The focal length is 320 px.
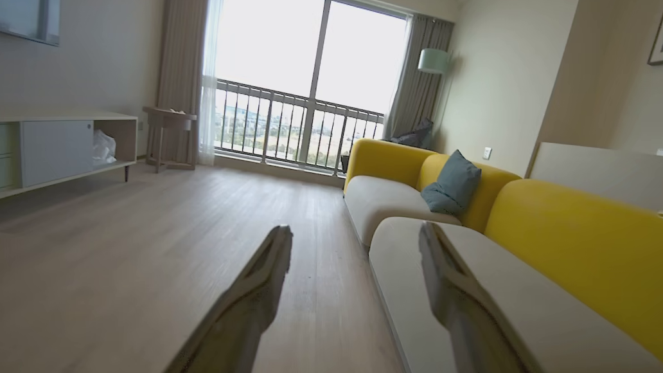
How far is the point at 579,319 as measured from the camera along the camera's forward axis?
804 mm

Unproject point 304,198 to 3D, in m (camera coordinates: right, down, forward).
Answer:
(-0.239, 0.111, 2.924)

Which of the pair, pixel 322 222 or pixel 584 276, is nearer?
pixel 584 276

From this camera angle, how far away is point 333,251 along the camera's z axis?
6.201 feet

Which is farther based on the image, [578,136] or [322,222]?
[322,222]

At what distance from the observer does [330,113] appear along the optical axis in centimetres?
368.2

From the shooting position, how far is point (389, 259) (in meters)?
1.288

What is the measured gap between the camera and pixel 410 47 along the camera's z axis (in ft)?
10.921

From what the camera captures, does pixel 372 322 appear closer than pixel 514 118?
Yes

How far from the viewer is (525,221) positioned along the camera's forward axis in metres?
1.298

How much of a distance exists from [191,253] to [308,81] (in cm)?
255.2

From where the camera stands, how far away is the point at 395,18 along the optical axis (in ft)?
11.269

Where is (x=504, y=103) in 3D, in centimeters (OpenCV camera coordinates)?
(119.3, -56.8, 210.8)

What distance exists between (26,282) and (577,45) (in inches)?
107.57

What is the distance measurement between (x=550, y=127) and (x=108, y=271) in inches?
90.25

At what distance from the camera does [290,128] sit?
12.212ft

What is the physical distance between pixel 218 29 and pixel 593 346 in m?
3.718
